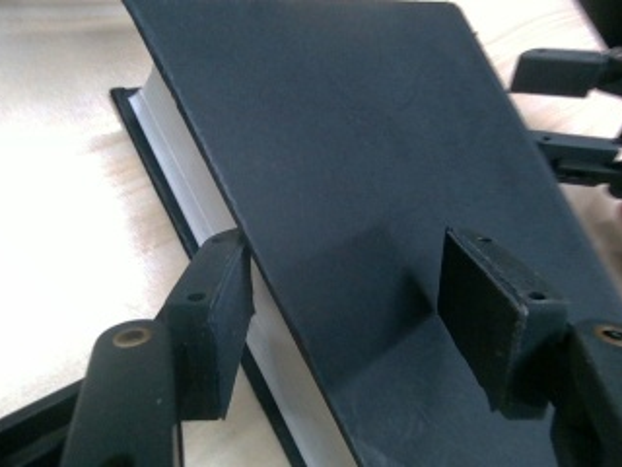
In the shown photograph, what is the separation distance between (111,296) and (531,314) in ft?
0.314

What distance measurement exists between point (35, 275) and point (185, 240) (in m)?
0.037

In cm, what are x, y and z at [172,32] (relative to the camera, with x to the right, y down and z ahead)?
(-3.1, -4.5, 9.3)

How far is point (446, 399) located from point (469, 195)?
0.067m

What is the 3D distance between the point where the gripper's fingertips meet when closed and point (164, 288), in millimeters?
51

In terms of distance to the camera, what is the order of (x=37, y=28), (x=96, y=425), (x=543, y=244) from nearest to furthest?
(x=96, y=425) < (x=37, y=28) < (x=543, y=244)

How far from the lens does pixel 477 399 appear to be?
0.098 m

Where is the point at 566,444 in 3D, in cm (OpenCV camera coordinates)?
(3.8, 3.1, 6.2)

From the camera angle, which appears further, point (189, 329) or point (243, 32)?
point (243, 32)

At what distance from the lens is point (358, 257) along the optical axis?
0.319ft

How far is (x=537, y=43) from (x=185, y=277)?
36.5 cm

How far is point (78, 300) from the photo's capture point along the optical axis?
10.3 centimetres

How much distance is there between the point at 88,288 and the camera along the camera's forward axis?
0.346 feet

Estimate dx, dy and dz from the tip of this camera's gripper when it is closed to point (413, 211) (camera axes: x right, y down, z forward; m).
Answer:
(0.018, -0.013, 0.002)

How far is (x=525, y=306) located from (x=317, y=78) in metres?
0.078

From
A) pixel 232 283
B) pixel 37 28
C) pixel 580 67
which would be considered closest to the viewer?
pixel 232 283

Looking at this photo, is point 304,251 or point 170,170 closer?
point 304,251

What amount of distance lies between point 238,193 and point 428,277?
52 millimetres

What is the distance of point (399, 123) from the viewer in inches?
5.06

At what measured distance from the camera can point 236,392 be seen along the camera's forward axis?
11.5 cm

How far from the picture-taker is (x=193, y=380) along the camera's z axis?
0.218 feet

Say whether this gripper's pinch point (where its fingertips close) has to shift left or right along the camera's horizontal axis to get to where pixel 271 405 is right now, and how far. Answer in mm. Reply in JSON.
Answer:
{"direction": "left", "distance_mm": 21}

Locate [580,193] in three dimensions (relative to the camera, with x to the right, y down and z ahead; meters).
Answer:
(0.178, -0.026, 0.279)

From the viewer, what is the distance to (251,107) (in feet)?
0.317

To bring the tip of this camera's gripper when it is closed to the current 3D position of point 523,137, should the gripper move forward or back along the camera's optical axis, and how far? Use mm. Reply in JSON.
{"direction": "forward", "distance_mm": 56}

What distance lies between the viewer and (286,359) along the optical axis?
0.328 feet

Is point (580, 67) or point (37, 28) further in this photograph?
point (580, 67)
